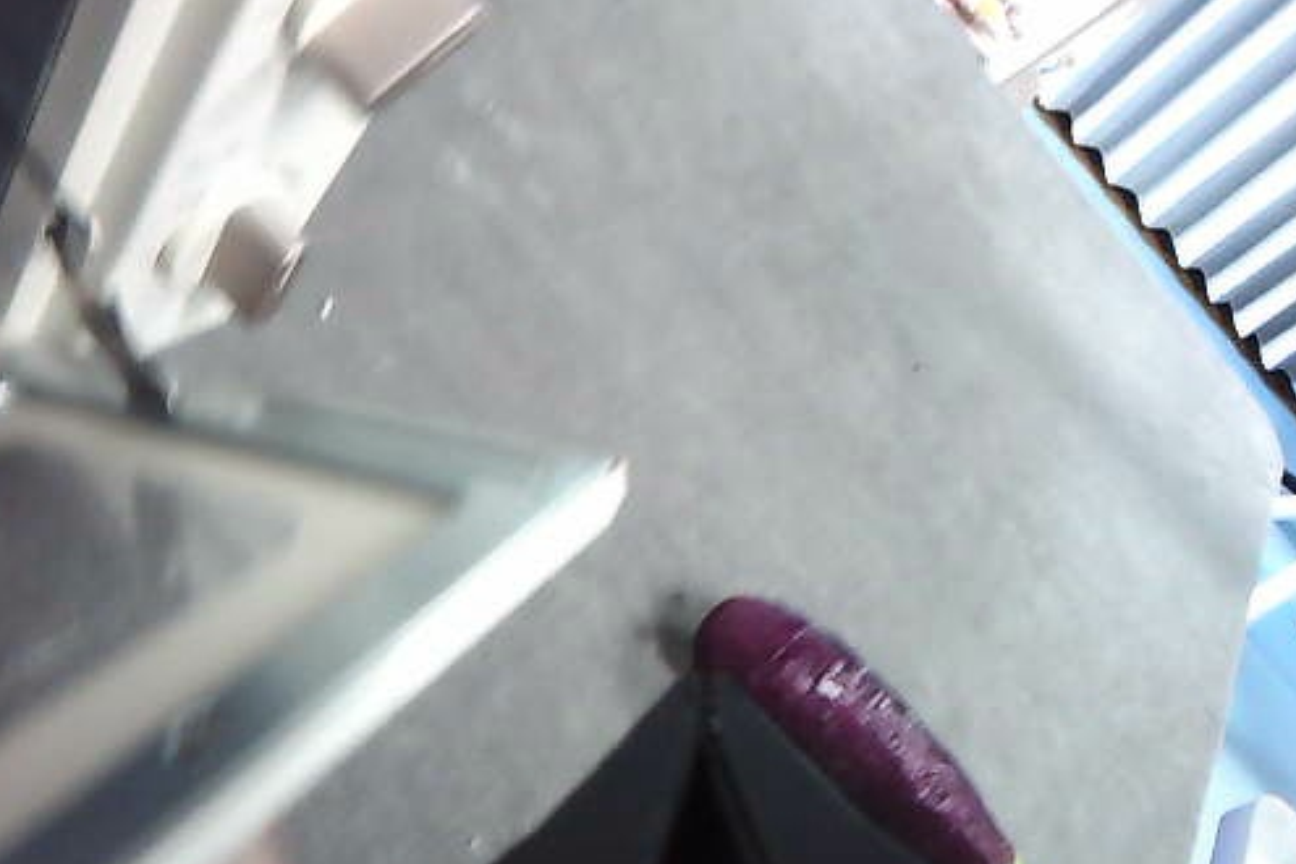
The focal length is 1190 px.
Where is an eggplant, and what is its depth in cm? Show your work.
Pixel: (849, 737)
Opposite edges: (709, 612), (1014, 860)
Apparent size = √((1014 - 709)² + (860 - 612)²) = 393 px
True size ≈ 13.7 cm
Distance = focal length × true size / apparent size = 1190 × 13.7 / 393 = 41.5 cm
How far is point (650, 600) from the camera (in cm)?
42.1
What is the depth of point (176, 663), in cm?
21.1
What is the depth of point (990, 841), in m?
0.412
